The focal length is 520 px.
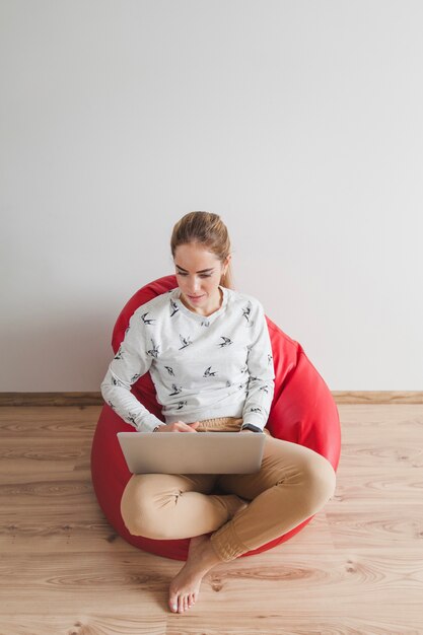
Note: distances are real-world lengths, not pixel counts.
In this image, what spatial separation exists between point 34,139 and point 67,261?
1.62 ft

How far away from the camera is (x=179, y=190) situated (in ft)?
6.86

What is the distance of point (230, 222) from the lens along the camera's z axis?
215 centimetres

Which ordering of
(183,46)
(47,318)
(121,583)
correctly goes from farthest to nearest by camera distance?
(47,318), (183,46), (121,583)

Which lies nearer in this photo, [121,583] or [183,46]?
[121,583]

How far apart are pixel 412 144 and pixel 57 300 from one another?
1.61 m

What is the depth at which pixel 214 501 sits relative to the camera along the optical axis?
153 centimetres

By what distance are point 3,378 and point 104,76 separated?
1.40 metres

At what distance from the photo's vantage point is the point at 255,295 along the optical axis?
89.9 inches

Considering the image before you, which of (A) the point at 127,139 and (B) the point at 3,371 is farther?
(B) the point at 3,371

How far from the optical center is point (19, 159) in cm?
205

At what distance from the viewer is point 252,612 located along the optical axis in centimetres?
146

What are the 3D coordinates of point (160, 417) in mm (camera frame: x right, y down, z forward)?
(-180, 355, 1849)

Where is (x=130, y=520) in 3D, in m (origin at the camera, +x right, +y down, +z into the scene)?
(-0.22, 0.56, 1.43)

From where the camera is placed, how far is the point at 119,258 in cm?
220

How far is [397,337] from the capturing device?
2.39 meters

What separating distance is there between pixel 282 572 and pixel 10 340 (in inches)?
59.4

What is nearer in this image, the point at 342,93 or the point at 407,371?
the point at 342,93

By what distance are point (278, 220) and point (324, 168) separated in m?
0.27

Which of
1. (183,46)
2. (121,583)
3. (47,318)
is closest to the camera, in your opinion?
(121,583)

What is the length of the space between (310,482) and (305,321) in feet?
3.30

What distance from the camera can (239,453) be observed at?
1383 millimetres

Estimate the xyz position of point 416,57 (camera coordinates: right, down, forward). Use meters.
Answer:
(0.77, -0.98, 1.96)
